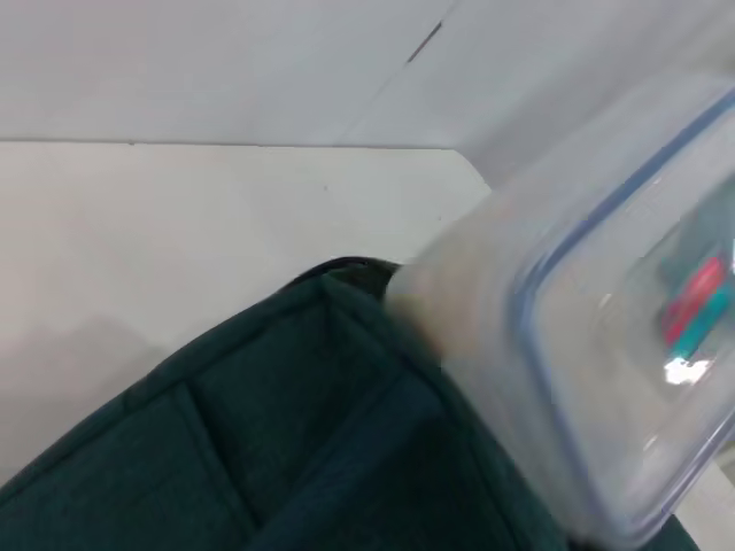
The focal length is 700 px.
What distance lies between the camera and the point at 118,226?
0.42 m

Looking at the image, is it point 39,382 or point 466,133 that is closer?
point 39,382

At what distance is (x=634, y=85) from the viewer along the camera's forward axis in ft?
3.50

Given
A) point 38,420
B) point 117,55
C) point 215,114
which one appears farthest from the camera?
point 215,114

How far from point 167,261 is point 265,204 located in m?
0.13

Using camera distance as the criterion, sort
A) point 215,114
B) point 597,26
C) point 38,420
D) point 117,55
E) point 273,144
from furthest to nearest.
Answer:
point 597,26, point 273,144, point 215,114, point 117,55, point 38,420

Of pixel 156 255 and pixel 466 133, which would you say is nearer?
pixel 156 255

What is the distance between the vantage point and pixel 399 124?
2.315 feet

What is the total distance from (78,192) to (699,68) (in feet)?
3.75

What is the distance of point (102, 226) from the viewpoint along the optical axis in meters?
0.41

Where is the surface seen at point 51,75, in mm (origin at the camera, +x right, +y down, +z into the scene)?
(-167, -111, 383)

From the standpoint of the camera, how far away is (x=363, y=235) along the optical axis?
0.61m

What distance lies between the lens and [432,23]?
0.56 meters

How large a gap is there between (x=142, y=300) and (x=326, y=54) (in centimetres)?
23.3

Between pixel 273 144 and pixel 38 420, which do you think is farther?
pixel 273 144

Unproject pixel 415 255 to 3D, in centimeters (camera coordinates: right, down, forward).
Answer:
(4.8, -2.0, 60.7)

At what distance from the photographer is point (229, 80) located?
477 mm

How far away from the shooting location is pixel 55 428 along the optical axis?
1.044 ft

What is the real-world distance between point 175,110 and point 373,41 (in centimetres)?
16.3

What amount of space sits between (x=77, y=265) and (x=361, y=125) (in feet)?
1.13

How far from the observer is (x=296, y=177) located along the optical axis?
59.4 centimetres

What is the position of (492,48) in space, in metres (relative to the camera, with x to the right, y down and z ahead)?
(0.124, -0.217, 0.664)

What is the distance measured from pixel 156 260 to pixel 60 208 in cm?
6.0
